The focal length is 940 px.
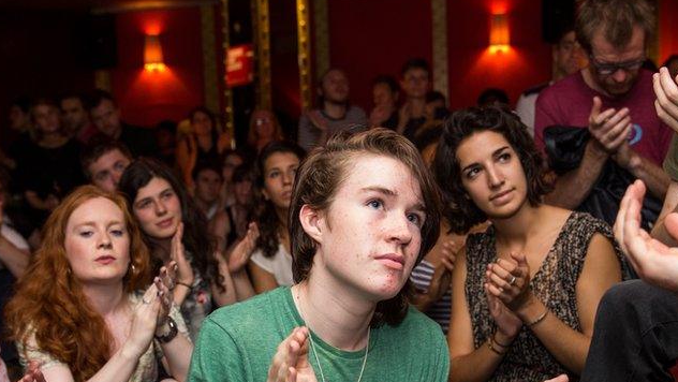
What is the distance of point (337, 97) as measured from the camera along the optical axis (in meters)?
7.02

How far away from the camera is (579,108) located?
135 inches

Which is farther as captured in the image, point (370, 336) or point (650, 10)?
point (650, 10)

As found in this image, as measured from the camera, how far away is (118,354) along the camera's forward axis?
2460 mm

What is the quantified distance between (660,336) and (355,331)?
2.29 feet

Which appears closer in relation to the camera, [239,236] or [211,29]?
[239,236]

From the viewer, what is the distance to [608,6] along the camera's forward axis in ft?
10.7

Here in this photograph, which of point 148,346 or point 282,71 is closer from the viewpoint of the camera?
point 148,346

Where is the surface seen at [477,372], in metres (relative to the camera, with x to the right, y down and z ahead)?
(0.39, 0.51, 2.60)

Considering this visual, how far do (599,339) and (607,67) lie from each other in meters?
1.45

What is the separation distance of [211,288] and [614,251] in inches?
65.3

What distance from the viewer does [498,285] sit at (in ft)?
7.64

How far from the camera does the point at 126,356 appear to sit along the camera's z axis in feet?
8.05

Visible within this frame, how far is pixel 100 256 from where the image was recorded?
2869mm

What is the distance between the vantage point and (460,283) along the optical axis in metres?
2.82

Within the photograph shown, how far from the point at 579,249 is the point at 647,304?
0.60m

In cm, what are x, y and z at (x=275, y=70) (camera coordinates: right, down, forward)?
(-57, -108, 846)

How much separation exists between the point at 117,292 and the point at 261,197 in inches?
45.1

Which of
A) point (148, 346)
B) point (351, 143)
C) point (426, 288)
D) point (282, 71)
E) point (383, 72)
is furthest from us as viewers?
point (383, 72)

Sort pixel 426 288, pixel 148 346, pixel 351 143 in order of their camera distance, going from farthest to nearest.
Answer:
pixel 426 288, pixel 148 346, pixel 351 143

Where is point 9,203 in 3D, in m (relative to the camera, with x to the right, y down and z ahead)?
(-1.94, 0.07, 5.51)

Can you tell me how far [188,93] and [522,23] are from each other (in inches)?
168

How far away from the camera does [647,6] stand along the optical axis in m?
3.38
